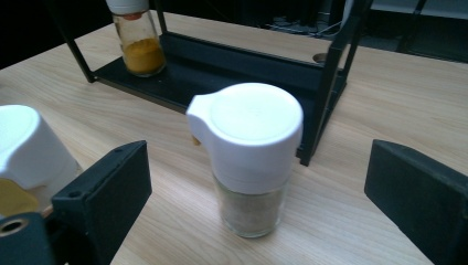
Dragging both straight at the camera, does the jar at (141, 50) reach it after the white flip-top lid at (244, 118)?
yes
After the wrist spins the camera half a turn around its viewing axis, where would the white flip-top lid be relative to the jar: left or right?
left
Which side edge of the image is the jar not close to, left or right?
right
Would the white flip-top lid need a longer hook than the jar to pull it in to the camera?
no
